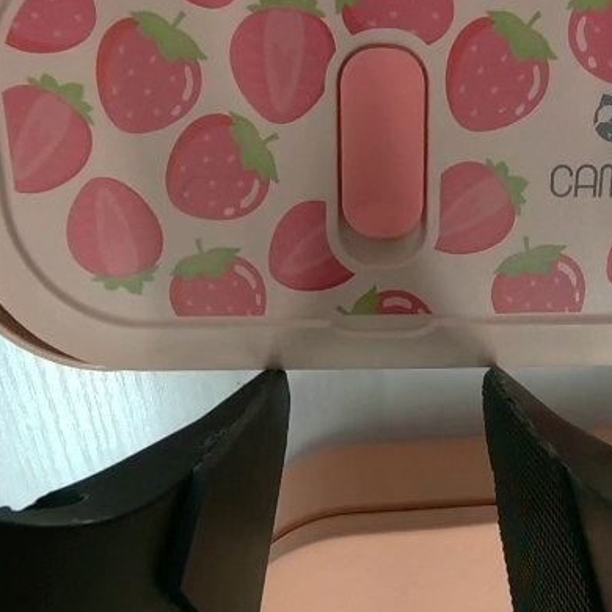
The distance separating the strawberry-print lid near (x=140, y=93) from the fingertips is 8 centimetres.
